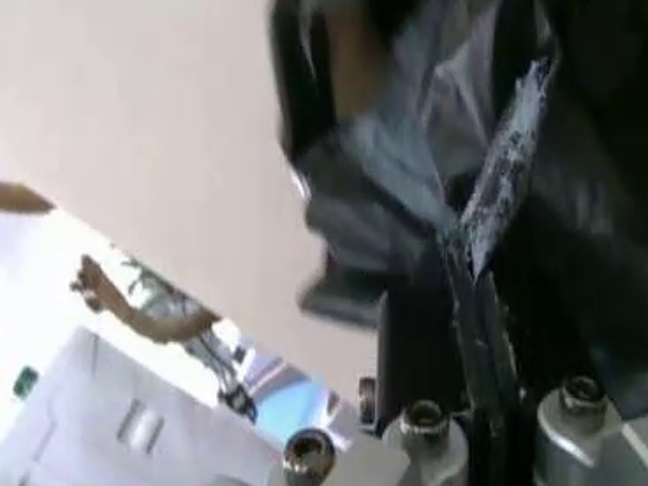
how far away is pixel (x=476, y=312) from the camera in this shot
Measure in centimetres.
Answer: 11.6
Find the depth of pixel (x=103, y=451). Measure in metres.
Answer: 1.199
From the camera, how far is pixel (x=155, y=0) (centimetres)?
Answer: 48.9
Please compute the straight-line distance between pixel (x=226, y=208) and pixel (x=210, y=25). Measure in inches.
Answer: 6.7
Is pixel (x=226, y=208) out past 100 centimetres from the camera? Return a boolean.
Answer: False
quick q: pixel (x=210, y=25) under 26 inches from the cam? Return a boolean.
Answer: True
